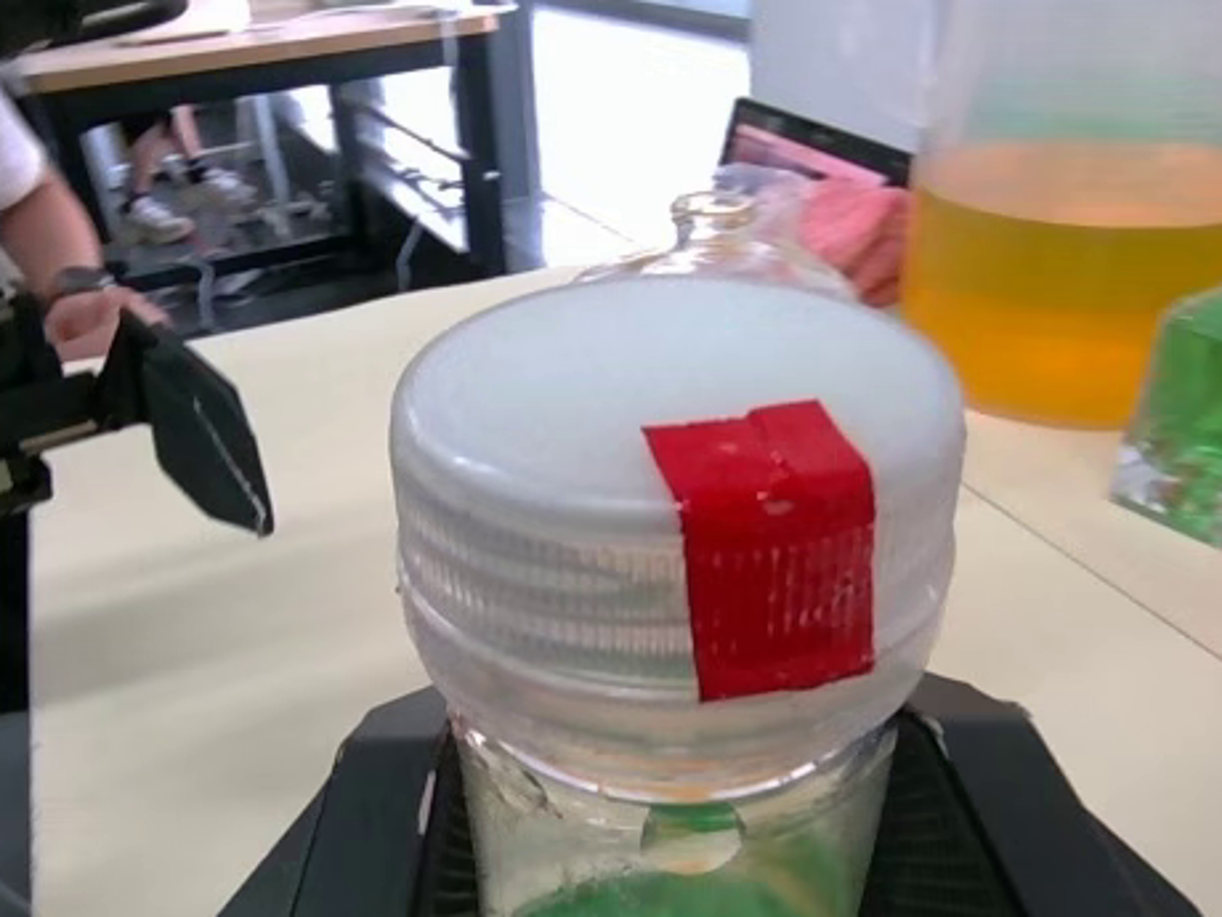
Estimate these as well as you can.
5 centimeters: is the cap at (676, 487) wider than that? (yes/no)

No

